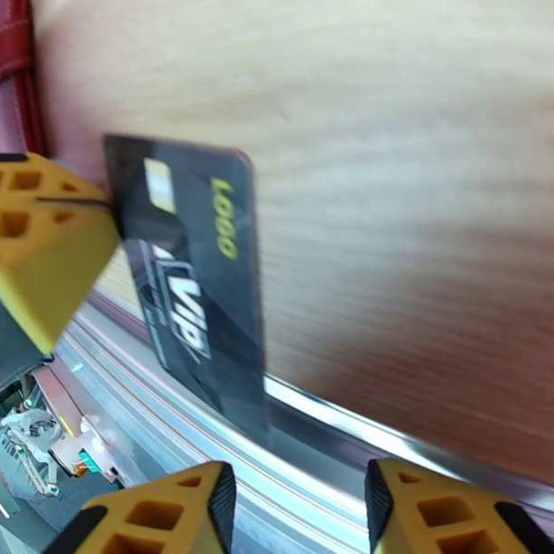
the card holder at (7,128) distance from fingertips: 16.7 cm.
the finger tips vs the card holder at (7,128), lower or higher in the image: Lower.
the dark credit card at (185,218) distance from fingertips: 6.9 cm.
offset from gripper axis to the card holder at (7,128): 12.1 cm left, 9.2 cm up.
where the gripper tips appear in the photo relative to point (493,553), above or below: Above.
